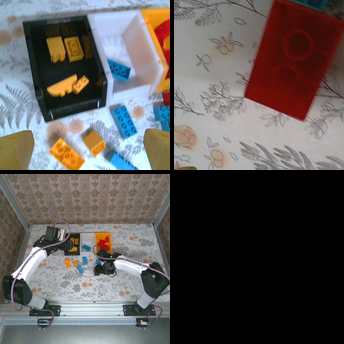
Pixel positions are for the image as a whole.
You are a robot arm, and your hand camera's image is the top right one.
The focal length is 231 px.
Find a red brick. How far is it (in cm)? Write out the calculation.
Position in the image: (293, 59)
Endpoints: (271, 107), (312, 8)
Size in the image = √((312 - 271)² + (107 - 8)²) = 107 px
Real size ≈ 4.7 cm
Distance from the camera = focal length × real size / size in the image = 231 × 4.7 / 107 = 10.1 cm
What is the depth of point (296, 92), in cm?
10.4
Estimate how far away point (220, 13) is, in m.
0.125
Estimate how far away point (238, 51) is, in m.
0.129
